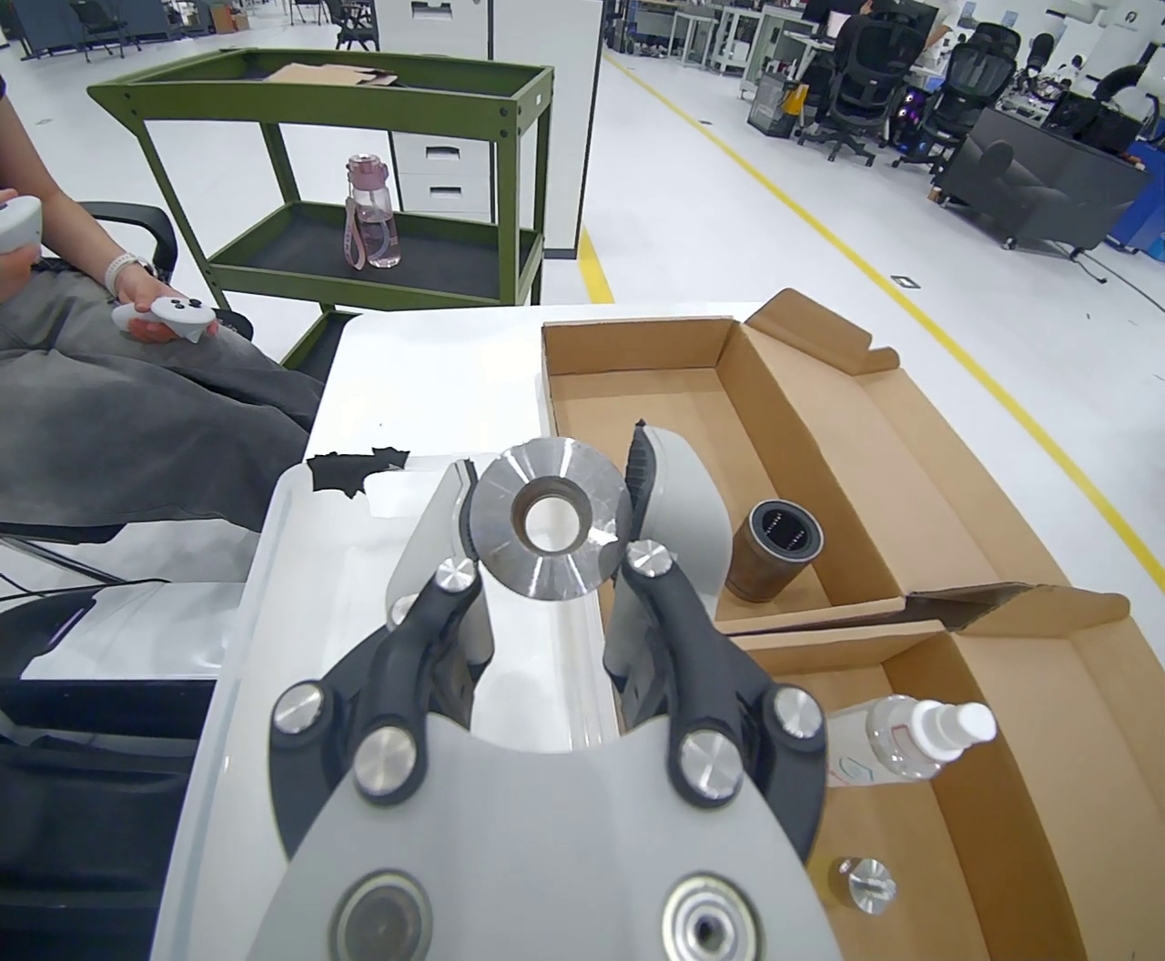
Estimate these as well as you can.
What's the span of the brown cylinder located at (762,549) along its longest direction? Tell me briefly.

I'd put the brown cylinder located at (762,549) at 8.4 cm.

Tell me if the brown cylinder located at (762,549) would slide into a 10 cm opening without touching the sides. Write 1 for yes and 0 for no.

1

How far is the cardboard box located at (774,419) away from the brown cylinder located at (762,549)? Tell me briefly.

Straight line: 16.6 cm.

